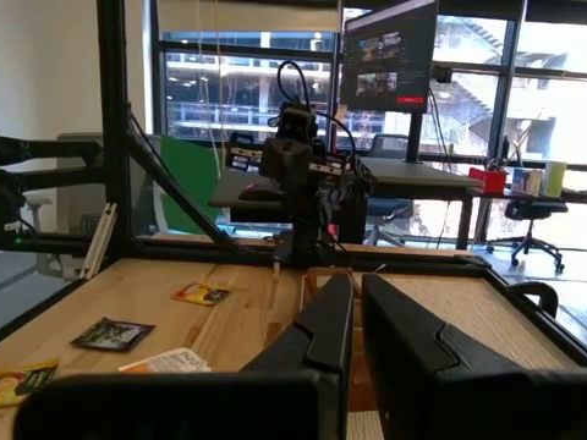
### What's the straight distance from the spot at [327, 292] over to the spot at [122, 70]?
(A) 2.75m
(B) 0.75m
(C) 0.39m
(D) 1.43m
(B)

### Kindly provide the distance between the spot at [95, 309] and the spot at [548, 324].
(A) 0.66m
(B) 0.19m
(C) 0.35m
(D) 0.10m
(A)

### distance from the spot at [202, 80] to the spot at [581, 281]?
(A) 3.63m
(B) 0.99m
(C) 1.53m
(D) 2.35m
(A)

